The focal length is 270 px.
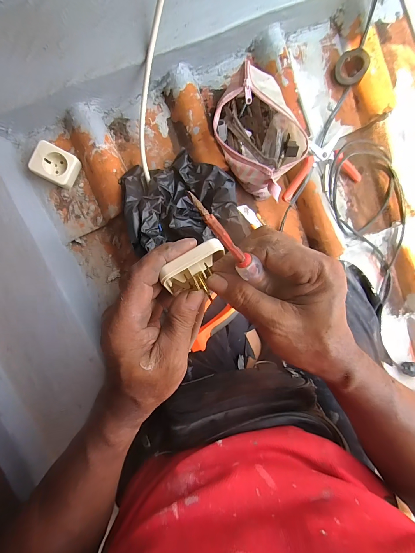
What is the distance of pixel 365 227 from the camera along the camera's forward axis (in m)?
0.61

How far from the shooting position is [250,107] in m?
0.49

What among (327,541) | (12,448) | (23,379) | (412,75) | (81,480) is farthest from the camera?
(412,75)

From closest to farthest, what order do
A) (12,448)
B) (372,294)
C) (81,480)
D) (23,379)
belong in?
(81,480)
(12,448)
(23,379)
(372,294)

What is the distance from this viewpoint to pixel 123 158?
0.51 metres

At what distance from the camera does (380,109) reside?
52.7 cm

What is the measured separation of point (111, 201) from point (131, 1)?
297 mm

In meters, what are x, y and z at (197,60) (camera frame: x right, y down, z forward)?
(-0.018, -0.384, 0.478)

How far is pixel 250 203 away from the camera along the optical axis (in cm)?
55.5

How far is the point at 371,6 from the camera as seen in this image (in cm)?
47.3

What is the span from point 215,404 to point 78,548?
6.91 inches

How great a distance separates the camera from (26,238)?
423mm

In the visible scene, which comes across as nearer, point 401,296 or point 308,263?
point 308,263

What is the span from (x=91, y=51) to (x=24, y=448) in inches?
24.15

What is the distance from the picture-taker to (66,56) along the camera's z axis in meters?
0.41

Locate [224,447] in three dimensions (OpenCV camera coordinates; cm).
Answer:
(1.7, 17.4, 27.3)

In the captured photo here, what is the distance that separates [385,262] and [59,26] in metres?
0.75

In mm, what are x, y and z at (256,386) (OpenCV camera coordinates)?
(60, 135, 328)

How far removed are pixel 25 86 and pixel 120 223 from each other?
0.793ft

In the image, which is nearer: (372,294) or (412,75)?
(372,294)

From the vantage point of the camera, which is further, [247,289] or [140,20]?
[140,20]

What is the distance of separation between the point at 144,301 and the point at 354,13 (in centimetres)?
67.1

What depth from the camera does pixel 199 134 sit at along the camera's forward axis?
18.90 inches
